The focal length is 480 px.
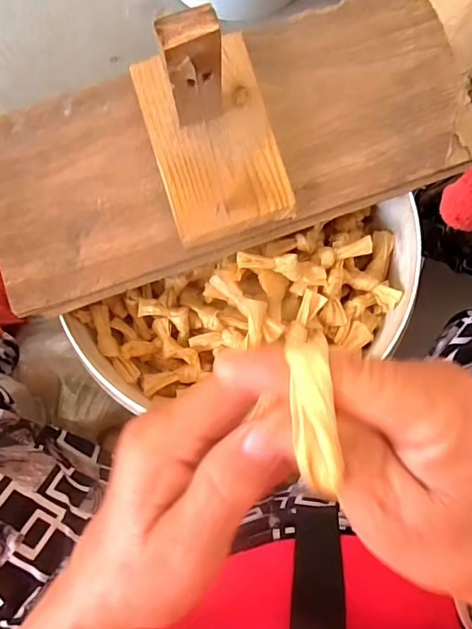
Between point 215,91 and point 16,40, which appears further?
point 16,40

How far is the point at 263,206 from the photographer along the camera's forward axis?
14.15 inches

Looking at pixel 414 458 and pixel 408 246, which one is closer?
pixel 414 458

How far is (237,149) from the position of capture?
367 millimetres

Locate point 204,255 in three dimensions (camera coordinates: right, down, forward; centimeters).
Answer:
(-2.5, -4.6, 38.5)

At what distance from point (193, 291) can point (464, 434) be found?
0.33 m

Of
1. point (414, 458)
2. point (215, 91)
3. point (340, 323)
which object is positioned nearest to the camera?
point (414, 458)

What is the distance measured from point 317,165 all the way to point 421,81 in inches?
4.11

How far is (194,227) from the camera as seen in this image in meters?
0.36

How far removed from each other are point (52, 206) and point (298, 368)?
1.022 ft

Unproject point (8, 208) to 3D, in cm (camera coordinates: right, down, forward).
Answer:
(-18.1, -8.3, 39.1)

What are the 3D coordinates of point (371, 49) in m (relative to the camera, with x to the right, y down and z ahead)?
(0.107, -0.206, 0.396)

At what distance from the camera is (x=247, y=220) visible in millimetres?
362

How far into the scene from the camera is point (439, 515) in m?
0.15

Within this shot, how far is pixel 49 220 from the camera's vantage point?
15.33 inches

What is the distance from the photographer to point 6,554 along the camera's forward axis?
34.1 centimetres

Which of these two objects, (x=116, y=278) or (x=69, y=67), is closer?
(x=116, y=278)

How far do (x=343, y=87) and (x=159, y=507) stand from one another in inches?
13.93

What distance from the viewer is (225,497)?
0.513 ft

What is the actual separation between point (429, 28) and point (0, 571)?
0.53m

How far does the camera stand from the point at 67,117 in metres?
0.40

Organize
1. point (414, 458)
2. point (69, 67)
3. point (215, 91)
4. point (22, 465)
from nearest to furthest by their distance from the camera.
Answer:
point (414, 458), point (215, 91), point (22, 465), point (69, 67)

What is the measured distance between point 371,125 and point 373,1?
102 mm
